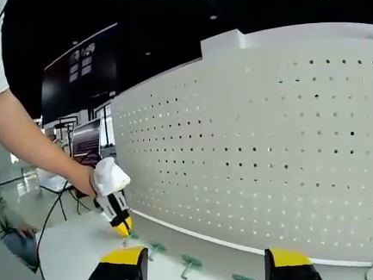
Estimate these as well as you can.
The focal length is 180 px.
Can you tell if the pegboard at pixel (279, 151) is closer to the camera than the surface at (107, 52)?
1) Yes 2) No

1

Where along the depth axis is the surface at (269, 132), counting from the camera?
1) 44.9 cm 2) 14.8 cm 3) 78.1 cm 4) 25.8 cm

4

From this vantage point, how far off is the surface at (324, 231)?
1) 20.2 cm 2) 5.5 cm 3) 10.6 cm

1

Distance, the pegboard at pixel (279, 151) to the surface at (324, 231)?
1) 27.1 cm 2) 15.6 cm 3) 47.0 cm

2

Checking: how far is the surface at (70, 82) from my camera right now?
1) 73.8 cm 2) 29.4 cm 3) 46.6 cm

1

